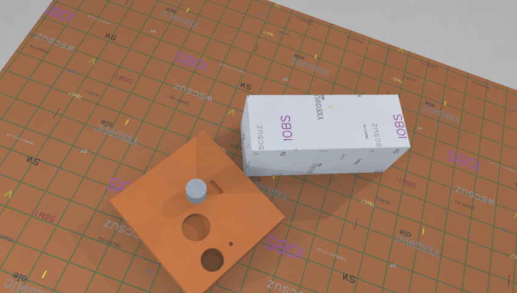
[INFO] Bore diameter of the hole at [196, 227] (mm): 37
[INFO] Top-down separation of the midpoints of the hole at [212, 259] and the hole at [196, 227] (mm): 47
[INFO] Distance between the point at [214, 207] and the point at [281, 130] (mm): 136
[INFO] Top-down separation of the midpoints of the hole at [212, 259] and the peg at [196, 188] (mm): 90
